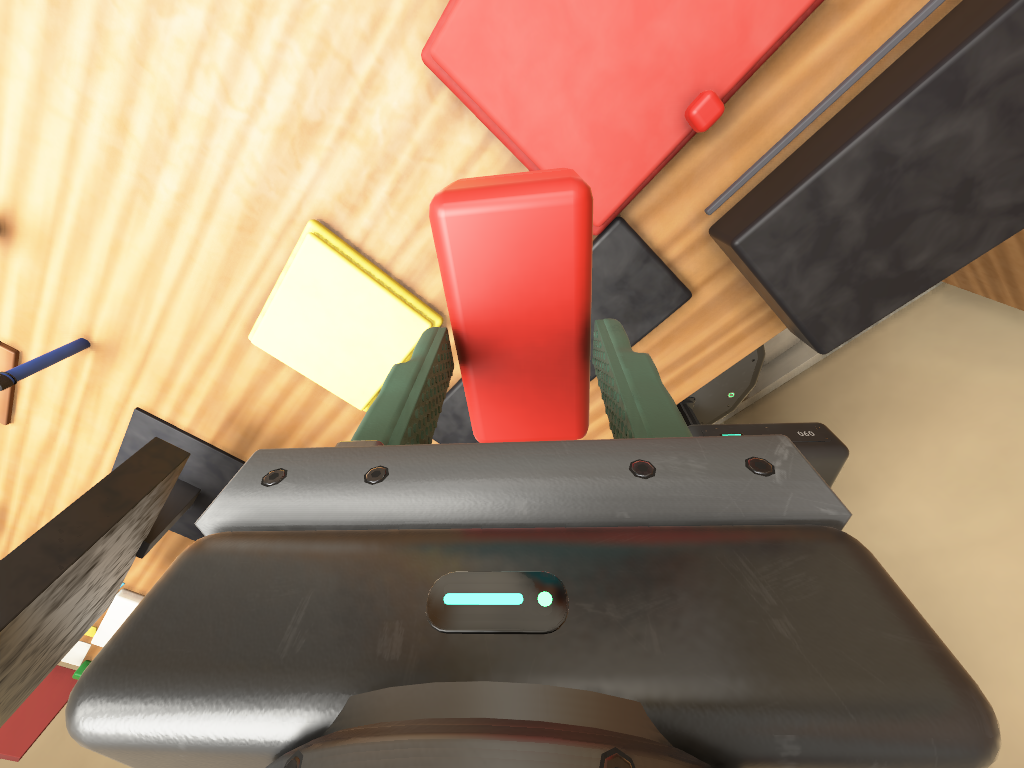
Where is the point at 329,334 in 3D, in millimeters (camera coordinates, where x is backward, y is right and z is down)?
(-577, -277, -75)

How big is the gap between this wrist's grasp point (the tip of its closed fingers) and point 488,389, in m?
0.03

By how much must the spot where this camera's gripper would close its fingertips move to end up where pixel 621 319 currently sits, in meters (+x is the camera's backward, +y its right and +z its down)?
(-0.390, 0.155, -0.077)

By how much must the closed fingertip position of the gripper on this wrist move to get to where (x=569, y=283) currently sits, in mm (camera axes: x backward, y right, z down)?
(19, 18, -21)

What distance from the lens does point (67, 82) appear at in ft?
1.46

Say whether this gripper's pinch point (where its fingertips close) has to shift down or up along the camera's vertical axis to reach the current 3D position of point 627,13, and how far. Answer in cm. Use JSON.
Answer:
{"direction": "up", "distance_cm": 33.7}

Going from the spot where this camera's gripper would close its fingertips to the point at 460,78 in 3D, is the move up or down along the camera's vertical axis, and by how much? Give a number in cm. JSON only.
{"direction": "up", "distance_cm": 30.2}

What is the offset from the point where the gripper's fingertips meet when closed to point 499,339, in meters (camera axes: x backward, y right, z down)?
(0.004, -0.009, -0.001)

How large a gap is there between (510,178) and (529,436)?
0.11m

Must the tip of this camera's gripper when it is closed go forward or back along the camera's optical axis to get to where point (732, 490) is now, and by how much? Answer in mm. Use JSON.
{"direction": "back", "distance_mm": 98}

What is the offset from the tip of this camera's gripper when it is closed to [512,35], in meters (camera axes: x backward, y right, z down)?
(-0.213, -0.004, -0.328)

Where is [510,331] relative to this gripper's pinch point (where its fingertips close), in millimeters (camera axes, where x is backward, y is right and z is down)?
(6, -5, -4)

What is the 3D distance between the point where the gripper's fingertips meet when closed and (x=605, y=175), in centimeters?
36.9

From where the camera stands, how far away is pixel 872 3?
1.237ft

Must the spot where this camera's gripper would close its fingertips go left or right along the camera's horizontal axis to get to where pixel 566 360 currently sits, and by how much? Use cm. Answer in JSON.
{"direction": "right", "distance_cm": 1.9}

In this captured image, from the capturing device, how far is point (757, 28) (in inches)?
14.36

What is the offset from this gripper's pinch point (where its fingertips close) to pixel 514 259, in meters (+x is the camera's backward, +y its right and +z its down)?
(0.023, -0.003, -0.029)

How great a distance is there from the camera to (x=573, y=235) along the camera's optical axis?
13.5 centimetres

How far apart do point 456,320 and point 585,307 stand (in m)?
0.05

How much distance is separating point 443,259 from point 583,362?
0.234 feet
